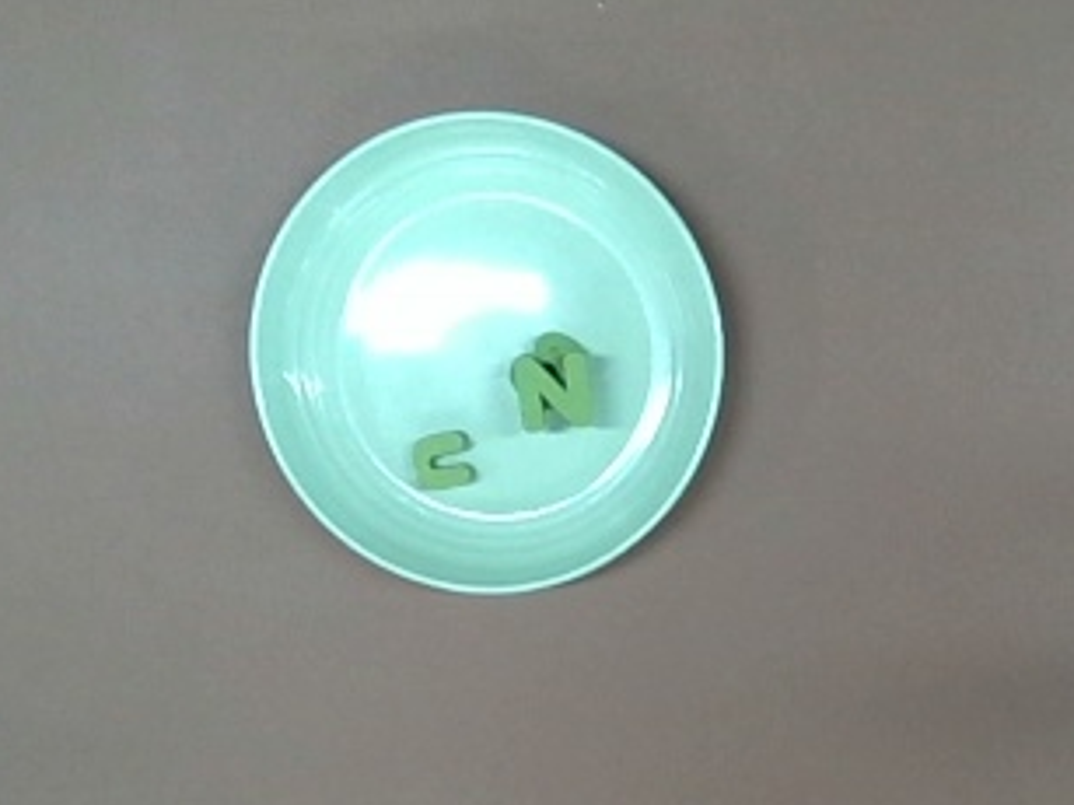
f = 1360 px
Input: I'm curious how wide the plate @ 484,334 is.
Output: I'd put it at 19.9 centimeters.
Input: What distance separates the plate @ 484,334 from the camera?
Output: 58.5 centimeters.
